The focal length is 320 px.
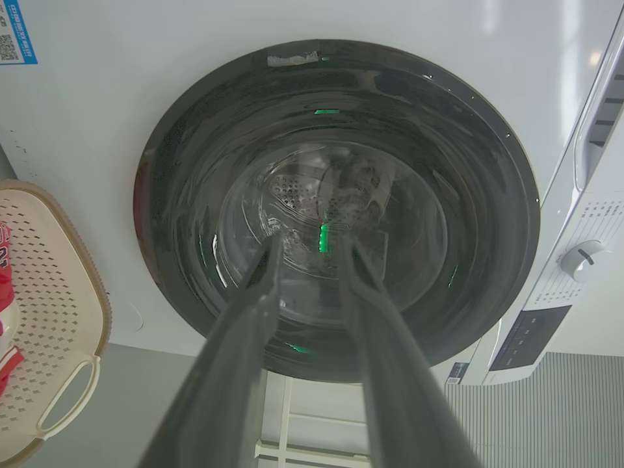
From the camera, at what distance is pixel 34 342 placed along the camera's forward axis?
1.587 feet

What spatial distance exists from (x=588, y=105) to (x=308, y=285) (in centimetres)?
42.7

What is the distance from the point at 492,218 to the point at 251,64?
30.6cm

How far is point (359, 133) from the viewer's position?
33.8 centimetres

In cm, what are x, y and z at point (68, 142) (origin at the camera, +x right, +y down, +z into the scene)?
(-31.9, -12.0, 40.8)

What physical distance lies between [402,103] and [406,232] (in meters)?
0.19

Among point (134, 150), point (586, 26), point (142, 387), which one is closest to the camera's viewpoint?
point (586, 26)

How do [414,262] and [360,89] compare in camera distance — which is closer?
[360,89]

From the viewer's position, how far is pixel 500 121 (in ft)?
0.96

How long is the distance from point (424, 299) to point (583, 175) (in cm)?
24.5

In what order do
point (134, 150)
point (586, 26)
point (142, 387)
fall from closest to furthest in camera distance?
point (586, 26)
point (134, 150)
point (142, 387)

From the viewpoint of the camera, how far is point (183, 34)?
314 millimetres

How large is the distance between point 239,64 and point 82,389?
48.5 cm

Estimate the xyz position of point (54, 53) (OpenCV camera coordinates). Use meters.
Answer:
(-0.294, -0.205, 0.346)

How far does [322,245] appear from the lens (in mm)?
487

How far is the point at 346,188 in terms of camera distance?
1.380 ft

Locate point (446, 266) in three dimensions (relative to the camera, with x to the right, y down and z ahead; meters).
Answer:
(0.177, 0.042, 0.418)

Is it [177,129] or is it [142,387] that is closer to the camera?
[177,129]

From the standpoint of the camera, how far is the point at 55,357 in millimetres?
474

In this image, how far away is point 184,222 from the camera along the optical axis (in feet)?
1.38

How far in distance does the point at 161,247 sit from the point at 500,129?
0.43 metres

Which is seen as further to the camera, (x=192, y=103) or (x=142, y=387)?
(x=142, y=387)

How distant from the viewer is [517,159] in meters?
0.31
